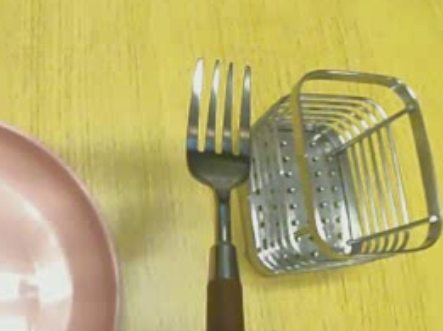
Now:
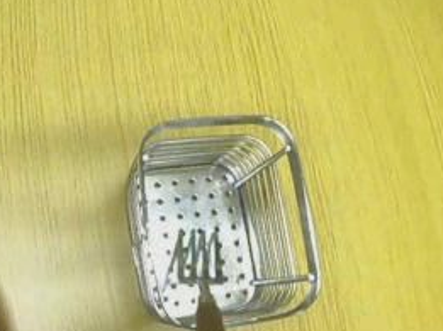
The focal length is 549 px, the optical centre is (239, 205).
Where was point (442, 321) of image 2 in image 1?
out of view
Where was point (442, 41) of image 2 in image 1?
out of view
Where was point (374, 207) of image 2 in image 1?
out of view
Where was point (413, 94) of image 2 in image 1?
out of view
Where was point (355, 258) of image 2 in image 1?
hidden
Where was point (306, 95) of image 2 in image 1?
hidden
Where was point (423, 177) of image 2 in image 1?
out of view
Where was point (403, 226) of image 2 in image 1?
out of view
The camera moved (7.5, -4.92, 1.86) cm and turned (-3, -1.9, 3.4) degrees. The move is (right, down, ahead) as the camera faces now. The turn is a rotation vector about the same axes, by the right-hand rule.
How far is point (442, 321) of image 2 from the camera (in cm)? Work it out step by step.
Same point in image 1: out of view, so can't triangulate
Depth ≈ 37.2 cm
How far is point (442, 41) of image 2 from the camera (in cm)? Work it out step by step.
Same point in image 1: out of view, so can't triangulate
Depth ≈ 43.9 cm
